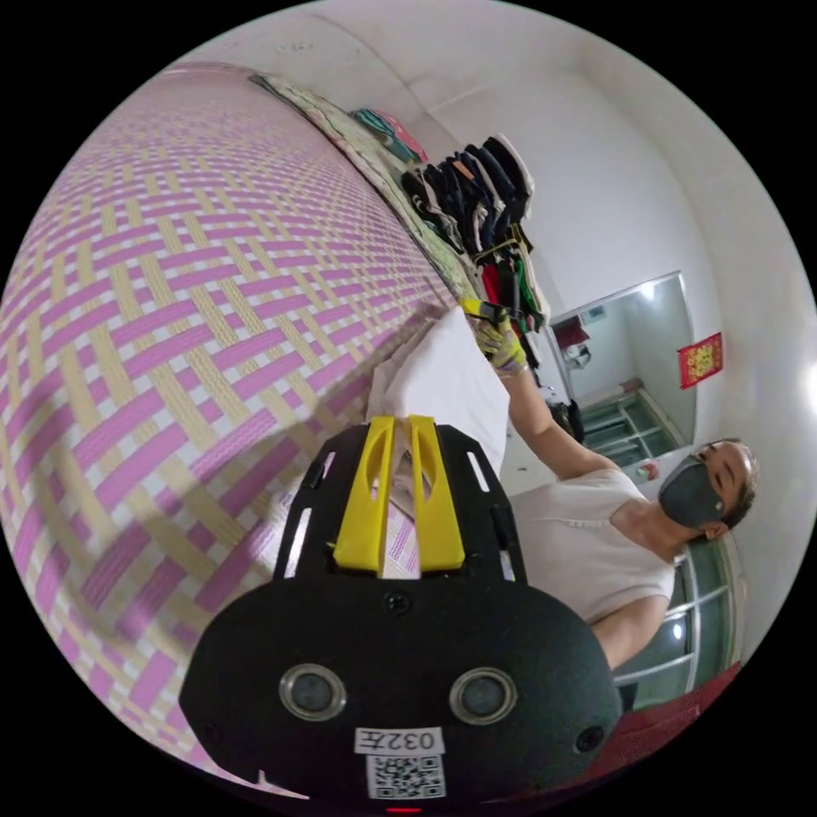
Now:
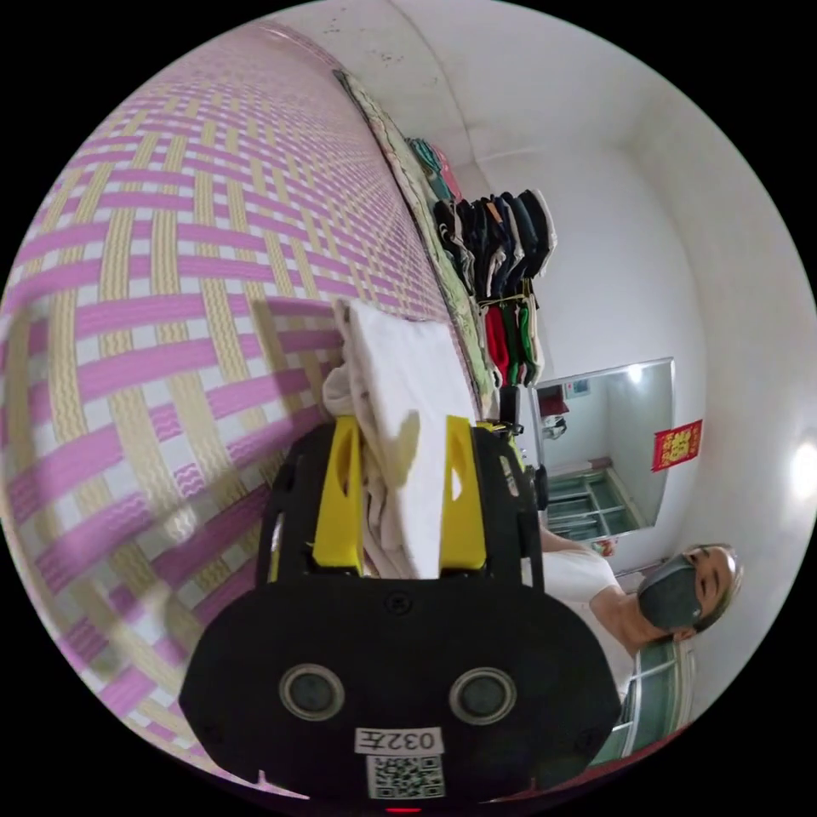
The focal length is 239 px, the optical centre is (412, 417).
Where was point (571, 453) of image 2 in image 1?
[600, 379]
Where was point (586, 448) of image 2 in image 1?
[615, 372]
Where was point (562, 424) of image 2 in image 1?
[585, 352]
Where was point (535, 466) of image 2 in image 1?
[566, 402]
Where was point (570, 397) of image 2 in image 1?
[588, 323]
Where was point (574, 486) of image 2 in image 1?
[610, 412]
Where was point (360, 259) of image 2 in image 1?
[355, 290]
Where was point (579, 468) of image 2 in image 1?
[612, 393]
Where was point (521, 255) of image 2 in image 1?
[501, 206]
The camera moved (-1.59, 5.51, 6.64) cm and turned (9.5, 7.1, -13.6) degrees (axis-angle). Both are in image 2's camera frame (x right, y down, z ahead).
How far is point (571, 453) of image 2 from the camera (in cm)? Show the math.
Same point in image 1: (600, 379)
Lens distortion: too large to triangulate
Depth by eye ~ 475.3 cm
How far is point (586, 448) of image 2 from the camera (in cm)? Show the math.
Same point in image 1: (615, 372)
Lens distortion: too large to triangulate
Depth by eye ~ 457.1 cm
